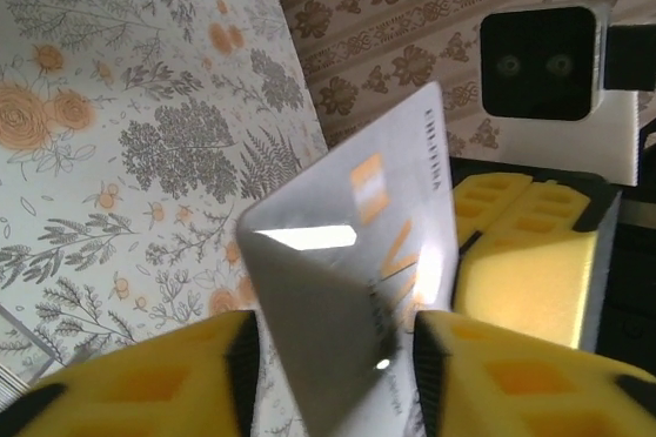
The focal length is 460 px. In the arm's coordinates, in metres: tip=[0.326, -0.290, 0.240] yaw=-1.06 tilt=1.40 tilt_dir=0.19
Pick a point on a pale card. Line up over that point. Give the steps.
Pale card: pixel (361, 269)
Spot straight below the gripper: (338, 330)
Error right in the image ≈ -0.009 m (measured in the arm's xy plane; from this camera angle, the point appears right of the landing spot)
Error up in the image ≈ 0.006 m
Image right, in the arm's axes = (cos(yaw), sin(yaw)) = (cos(-1.06), sin(-1.06)) = (0.489, -0.872)
Image up, in the arm's axes = (-sin(yaw), cos(yaw)) = (0.872, 0.489)
Move = error right · image right + error up · image up = -0.009 · (0.489, -0.872) + 0.006 · (0.872, 0.489) = (0.001, 0.011) m
Target = tip + move = (0.326, -0.290) + (0.001, 0.011) = (0.327, -0.279) m
Distance to move = √(0.001² + 0.011²) = 0.011 m
Already lined up (within 0.02 m)? 0.011 < 0.02, so yes
